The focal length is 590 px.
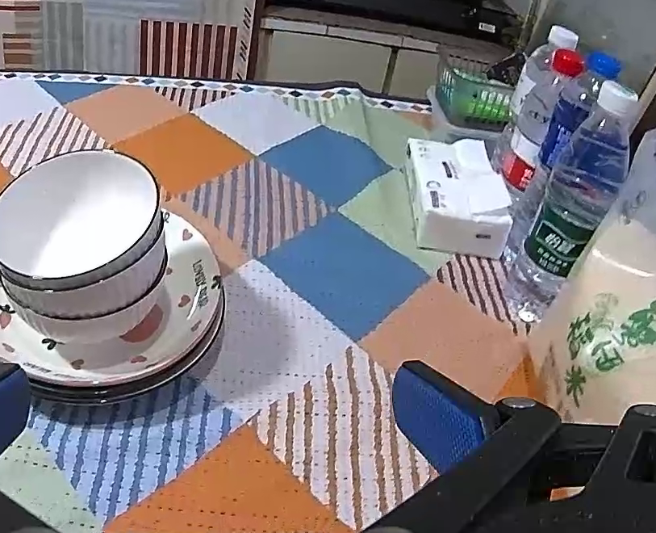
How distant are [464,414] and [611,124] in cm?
41.2

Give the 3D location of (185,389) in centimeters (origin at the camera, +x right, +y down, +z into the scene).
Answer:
(-10.2, 9.2, 43.2)

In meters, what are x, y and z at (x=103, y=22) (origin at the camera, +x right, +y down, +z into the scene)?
(-0.552, -0.620, 1.366)

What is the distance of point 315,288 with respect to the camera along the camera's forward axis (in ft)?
1.761

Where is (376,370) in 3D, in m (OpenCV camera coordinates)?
(0.040, 0.082, 0.479)

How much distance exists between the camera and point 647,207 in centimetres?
38.2

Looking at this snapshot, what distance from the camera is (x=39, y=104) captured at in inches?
27.37

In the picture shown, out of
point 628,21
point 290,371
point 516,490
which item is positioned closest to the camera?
point 516,490

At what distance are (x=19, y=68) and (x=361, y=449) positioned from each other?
1466mm

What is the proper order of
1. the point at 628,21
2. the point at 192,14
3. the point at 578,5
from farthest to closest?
the point at 192,14
the point at 578,5
the point at 628,21

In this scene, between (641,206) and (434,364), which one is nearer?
(641,206)

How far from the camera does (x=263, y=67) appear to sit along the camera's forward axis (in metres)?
1.500

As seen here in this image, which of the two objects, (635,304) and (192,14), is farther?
(192,14)

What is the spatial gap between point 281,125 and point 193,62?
86.0 centimetres

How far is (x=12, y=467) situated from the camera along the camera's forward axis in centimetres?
34.9

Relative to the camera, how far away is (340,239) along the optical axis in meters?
0.592

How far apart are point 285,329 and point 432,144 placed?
0.292m

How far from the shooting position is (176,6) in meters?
1.363

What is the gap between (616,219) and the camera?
1.329 feet

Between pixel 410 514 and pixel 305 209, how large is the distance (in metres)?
0.561

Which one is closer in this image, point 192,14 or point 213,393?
point 213,393

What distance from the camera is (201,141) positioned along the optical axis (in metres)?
0.682

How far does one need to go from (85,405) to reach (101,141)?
1.185 feet
